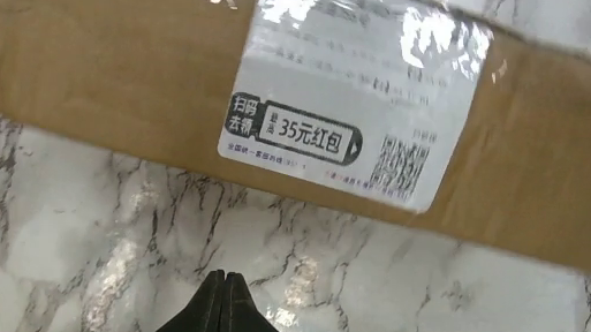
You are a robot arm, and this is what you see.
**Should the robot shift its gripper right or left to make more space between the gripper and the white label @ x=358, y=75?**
left

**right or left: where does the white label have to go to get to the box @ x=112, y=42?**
left

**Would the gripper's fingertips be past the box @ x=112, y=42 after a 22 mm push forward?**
nope

